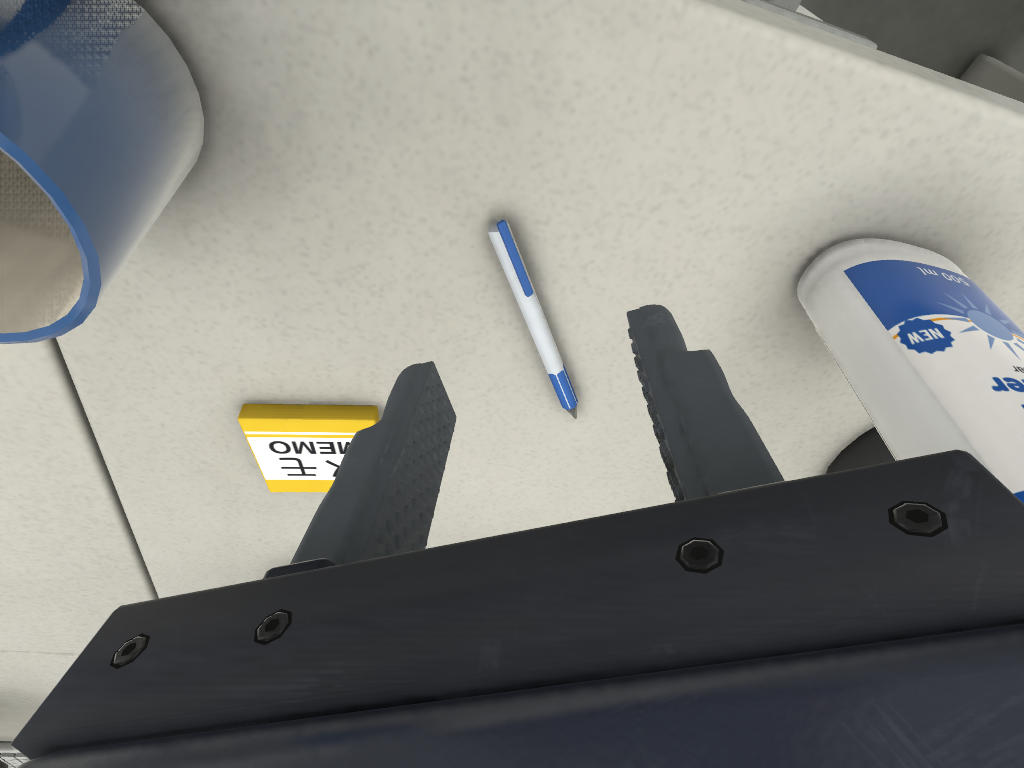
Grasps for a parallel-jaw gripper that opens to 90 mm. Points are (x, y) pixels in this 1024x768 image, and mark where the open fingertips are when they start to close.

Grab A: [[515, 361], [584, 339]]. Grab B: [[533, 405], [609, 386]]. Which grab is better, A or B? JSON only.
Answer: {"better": "A", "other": "off_balance"}

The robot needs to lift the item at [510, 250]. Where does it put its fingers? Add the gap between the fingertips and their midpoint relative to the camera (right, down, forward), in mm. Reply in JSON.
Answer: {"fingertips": [[510, 338], [571, 321]], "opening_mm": 32, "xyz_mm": [14, -27, 284]}

